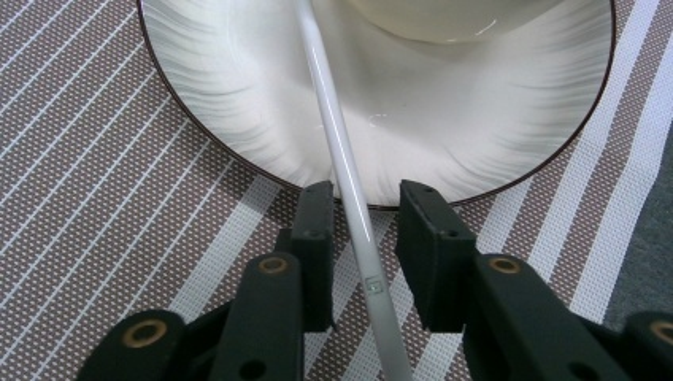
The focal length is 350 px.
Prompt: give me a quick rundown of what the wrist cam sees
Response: A long, thin white utensil handle runs down from a white dish with a dark rim, passing between two black gripper fingers. Another pale, rounded dish sits at the top of the frame. Everything is over a striped woven mat, with a dark grey surface showing at the right.

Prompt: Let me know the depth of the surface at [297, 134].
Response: 5.3 in

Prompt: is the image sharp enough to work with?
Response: Yes, it's a bit low-res and grainy, but the main objects are clear enough to make out.

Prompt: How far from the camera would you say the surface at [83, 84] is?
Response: 5.6 in

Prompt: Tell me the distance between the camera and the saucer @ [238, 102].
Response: 5.3 in

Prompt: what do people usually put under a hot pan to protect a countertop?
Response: A trivet or heat-resistant pad.

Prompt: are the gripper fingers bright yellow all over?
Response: No, they're black.

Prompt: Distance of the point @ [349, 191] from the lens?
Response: 3.6 in

